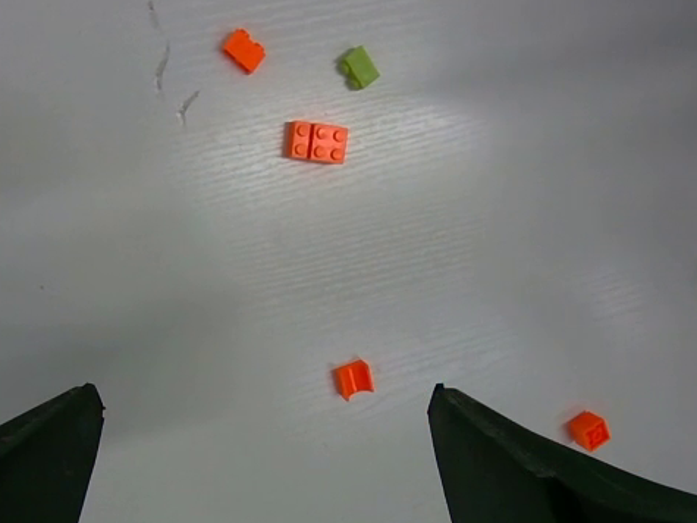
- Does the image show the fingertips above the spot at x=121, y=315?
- no
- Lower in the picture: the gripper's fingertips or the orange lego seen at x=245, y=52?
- the gripper's fingertips
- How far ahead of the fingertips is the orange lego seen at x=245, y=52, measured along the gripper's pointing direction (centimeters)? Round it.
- around 16 cm
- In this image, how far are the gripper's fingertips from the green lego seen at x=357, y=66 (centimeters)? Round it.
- around 18 cm
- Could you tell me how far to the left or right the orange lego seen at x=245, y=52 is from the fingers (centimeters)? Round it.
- 1 cm to the left
